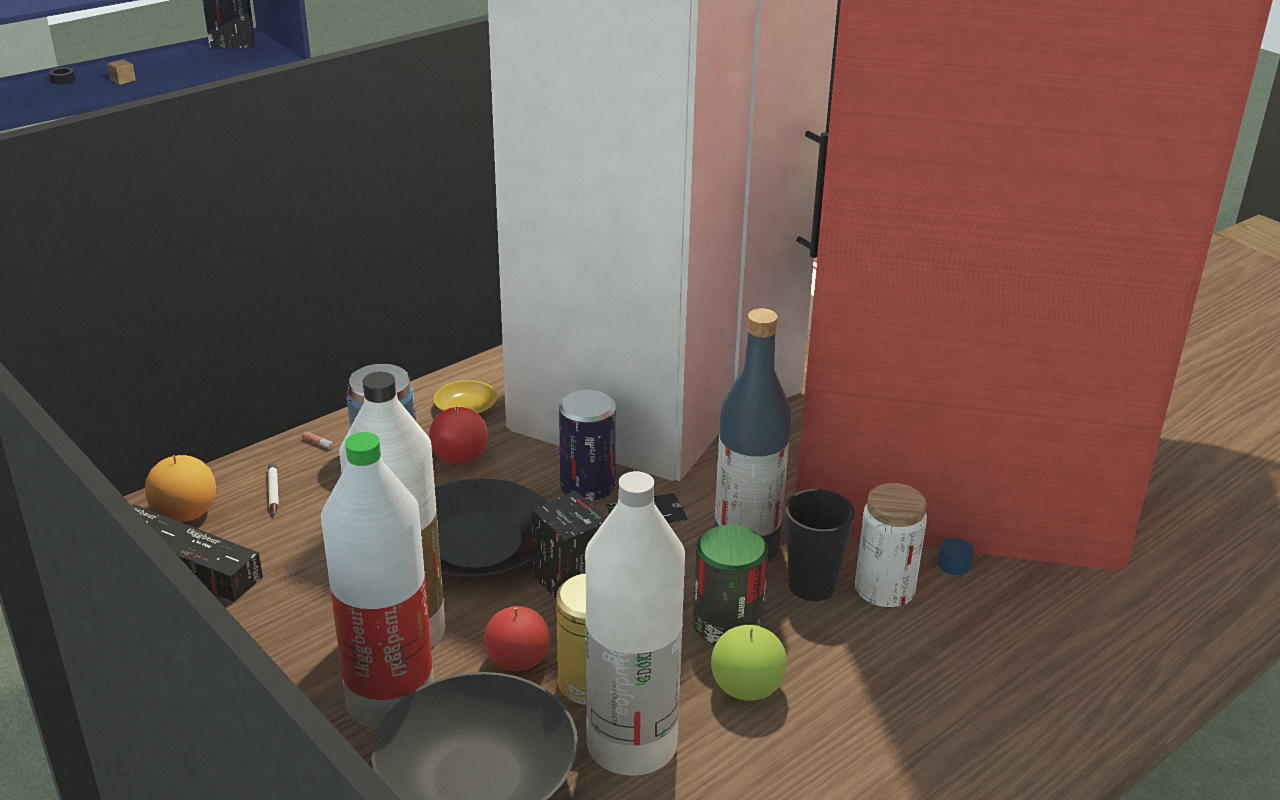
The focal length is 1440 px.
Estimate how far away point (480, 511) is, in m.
1.689
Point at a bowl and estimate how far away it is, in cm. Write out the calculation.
Pixel: (466, 396)
Opposite edges: (435, 393), (496, 399)
Size in the image = sqrt((496 - 435)^2 + (399 - 393)^2) = 61 px
True size ≈ 8.0 cm
Depth = focal length * true size / size in the image = 1440 * 8.0 / 61 = 188.9 cm
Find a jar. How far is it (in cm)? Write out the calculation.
Pixel: (891, 545)
Opposite edges: (881, 606), (900, 484)
Size in the image = sqrt((900 - 881)^2 + (606 - 484)^2) = 123 px
True size ≈ 13.6 cm
Depth = focal length * true size / size in the image = 1440 * 13.6 / 123 = 159.2 cm
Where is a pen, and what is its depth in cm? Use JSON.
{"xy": [273, 487], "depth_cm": 171.1}
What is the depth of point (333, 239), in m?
2.052
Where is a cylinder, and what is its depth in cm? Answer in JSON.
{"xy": [955, 556], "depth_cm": 160.1}
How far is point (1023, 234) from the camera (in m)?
1.426
